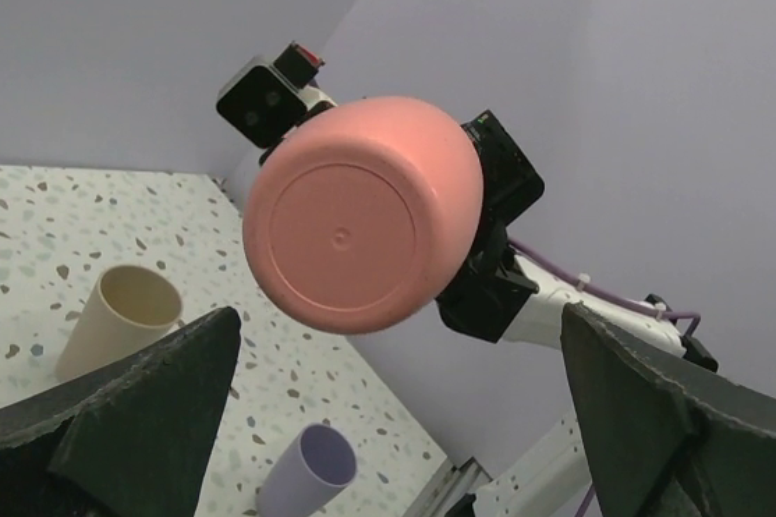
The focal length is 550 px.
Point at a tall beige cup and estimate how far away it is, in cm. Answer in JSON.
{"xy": [133, 307], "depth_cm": 58.7}
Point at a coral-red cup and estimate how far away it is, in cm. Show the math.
Location: (361, 219)
Opposite edges: (289, 135), (442, 289)
Apparent size = sqrt((442 - 289)**2 + (289 - 135)**2) = 217 px
Physical size ~ 5.5 cm
Distance from the camera = focal length * physical size / apparent size = 550 * 5.5 / 217 = 13.9 cm
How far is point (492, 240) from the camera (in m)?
0.383
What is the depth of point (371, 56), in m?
1.009
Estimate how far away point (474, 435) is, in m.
0.955
